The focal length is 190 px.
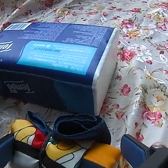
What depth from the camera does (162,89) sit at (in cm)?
20.1

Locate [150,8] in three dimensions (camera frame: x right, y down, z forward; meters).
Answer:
(0.144, -0.163, 0.359)

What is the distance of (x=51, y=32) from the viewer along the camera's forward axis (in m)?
0.20

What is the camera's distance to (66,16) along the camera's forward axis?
0.36 metres

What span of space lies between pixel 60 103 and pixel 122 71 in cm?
9.3

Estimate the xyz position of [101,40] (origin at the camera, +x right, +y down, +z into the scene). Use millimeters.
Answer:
(18, -44, 182)

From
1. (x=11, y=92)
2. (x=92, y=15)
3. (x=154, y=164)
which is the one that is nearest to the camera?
(x=154, y=164)

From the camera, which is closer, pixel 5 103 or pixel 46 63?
pixel 46 63

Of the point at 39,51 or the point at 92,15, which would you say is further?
the point at 92,15

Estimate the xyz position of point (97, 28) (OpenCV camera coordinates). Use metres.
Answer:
(0.015, -0.061, 0.200)

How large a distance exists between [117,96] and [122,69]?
0.148 ft

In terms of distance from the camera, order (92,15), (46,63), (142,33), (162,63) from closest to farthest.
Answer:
1. (46,63)
2. (162,63)
3. (142,33)
4. (92,15)

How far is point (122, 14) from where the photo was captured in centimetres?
34.2

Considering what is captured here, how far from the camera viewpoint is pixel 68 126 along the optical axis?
0.11 m

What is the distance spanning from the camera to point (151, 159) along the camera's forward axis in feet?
0.25

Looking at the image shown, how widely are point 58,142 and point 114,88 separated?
12.1 cm

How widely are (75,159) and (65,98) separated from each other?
0.261ft

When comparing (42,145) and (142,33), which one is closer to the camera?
(42,145)

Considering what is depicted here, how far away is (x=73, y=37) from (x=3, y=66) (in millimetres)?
78

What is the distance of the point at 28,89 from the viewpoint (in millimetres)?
185

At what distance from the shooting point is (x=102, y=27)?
20.3 cm

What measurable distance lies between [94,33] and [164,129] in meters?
0.12

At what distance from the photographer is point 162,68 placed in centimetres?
22.8
